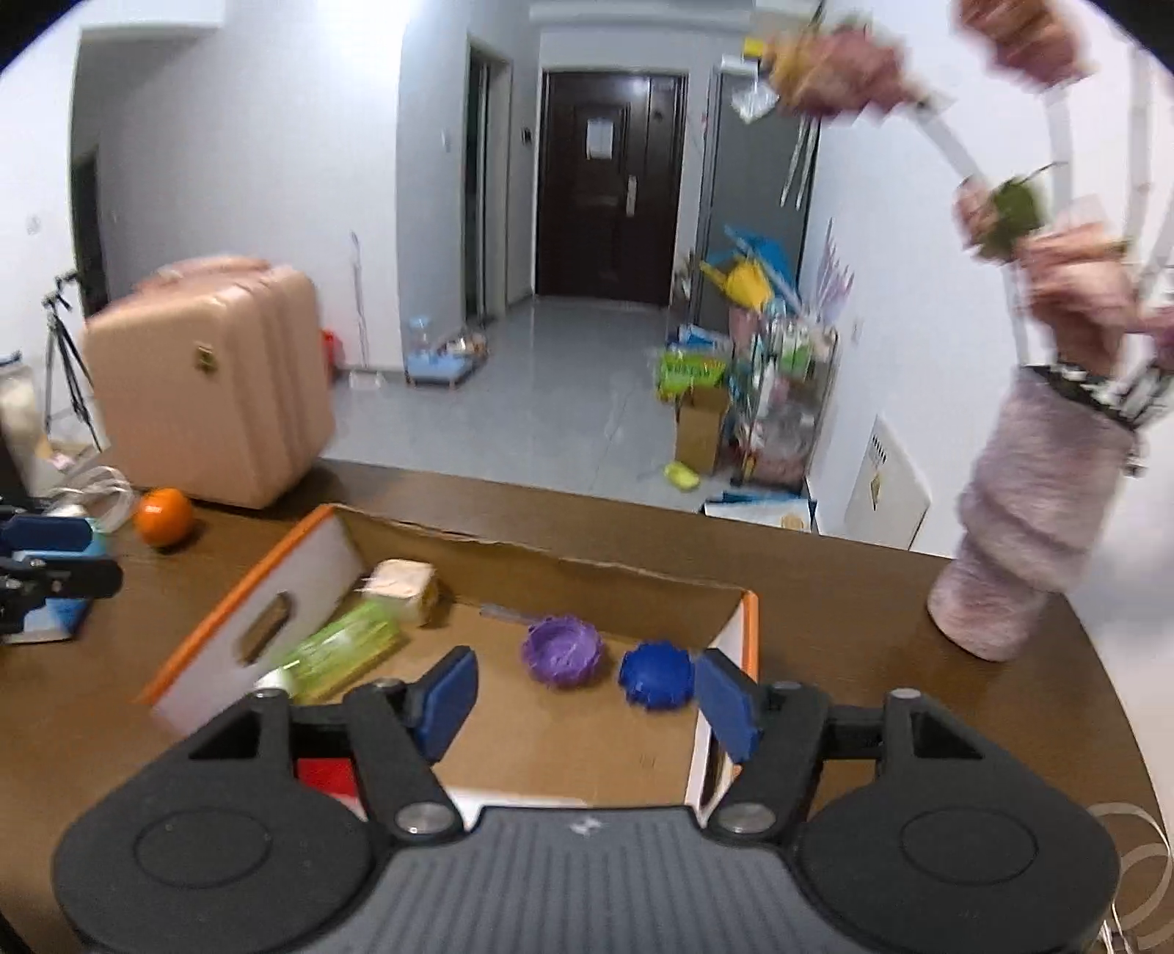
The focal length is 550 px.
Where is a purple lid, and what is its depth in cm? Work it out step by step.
Pixel: (564, 647)
Edges: (527, 636), (597, 667)
Span in pixels = sqrt((597 - 527)^2 + (667 - 636)^2) = 77 px
Actual span: about 5.2 cm
Depth = focal length * actual span / span in pixels = 550 * 5.2 / 77 = 37.1 cm
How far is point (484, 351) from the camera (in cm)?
306.0
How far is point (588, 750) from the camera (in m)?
0.323
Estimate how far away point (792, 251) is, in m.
2.398
